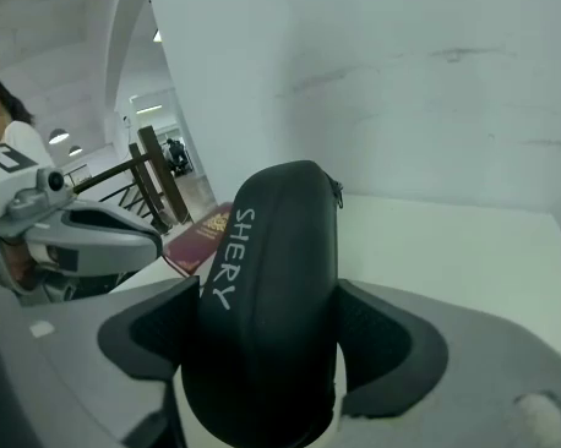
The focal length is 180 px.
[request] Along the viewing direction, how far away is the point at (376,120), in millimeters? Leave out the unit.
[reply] 316
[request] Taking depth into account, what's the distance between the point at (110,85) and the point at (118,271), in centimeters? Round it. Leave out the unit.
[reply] 374
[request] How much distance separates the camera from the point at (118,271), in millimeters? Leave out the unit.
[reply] 109
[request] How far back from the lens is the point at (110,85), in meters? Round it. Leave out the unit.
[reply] 1.73
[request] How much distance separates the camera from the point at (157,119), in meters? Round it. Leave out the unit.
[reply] 3.44
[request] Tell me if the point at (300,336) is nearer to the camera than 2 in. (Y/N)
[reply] N
